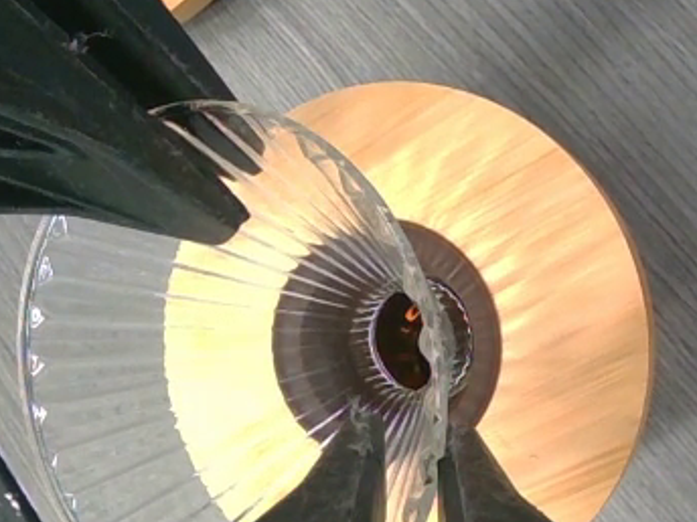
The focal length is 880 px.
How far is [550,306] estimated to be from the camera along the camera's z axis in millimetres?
178

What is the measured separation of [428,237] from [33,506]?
27.2 centimetres

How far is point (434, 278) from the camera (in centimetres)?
18.9

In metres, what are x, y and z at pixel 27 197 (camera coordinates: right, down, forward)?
(-0.054, -0.011, 0.157)

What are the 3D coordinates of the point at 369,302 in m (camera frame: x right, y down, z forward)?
(0.006, 0.010, 0.207)

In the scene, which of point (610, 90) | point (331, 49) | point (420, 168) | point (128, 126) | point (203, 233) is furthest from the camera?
point (331, 49)

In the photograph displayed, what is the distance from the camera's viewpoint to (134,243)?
20.0 centimetres

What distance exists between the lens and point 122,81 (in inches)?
5.54

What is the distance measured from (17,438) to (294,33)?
0.212 meters

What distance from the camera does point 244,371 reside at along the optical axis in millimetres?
208

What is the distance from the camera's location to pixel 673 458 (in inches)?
10.07

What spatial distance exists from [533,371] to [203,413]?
0.256ft

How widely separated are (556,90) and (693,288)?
75 mm

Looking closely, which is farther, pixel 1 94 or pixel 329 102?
pixel 329 102

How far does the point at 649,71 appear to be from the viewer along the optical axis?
261mm

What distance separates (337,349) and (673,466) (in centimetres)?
11.9

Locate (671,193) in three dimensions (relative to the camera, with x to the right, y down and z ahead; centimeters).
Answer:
(9.7, -2.0, 25.7)

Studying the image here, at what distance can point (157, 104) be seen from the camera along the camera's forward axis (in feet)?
0.479

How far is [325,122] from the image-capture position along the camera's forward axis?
204 mm

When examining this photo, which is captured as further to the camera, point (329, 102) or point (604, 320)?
point (329, 102)

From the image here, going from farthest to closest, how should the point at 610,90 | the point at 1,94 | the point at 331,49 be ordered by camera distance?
the point at 331,49
the point at 610,90
the point at 1,94

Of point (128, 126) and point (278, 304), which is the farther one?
point (278, 304)

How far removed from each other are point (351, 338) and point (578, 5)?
13.4 cm
